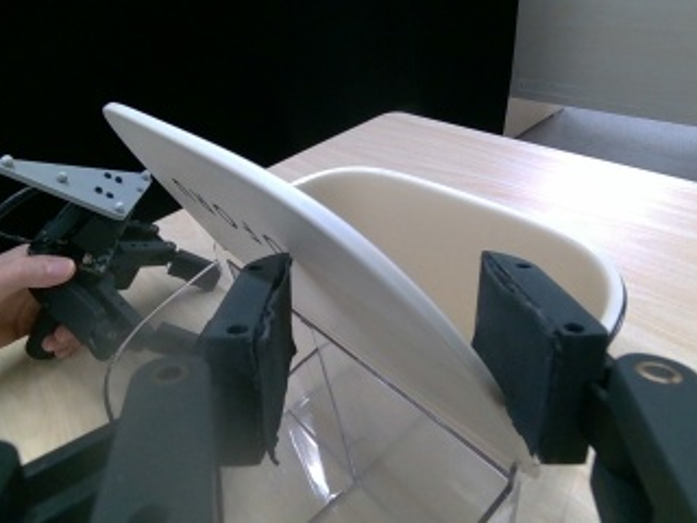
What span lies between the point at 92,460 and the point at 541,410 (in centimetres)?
6.6

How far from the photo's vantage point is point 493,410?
0.298 ft

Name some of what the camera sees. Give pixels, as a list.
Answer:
- cream lid (245, 214)

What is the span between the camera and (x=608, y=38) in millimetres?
1539

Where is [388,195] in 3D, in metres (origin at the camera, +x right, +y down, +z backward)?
(0.020, -0.033, -0.234)

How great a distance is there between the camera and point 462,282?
0.722 ft

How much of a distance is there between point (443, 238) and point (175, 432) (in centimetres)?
17.9

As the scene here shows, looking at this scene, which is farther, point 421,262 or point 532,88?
point 532,88

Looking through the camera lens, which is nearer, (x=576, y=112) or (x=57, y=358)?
(x=57, y=358)

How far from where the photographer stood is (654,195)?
1.395 ft

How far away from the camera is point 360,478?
0.836 ft

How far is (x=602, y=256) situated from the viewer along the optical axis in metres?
0.16

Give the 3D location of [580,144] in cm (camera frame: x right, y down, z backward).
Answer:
(78.2, -39.3, -159.4)

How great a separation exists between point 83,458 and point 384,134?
610 mm

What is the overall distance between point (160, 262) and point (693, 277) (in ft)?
1.31

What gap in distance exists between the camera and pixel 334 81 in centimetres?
106.0

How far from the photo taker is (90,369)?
36.0 cm

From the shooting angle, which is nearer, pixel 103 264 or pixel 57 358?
pixel 103 264
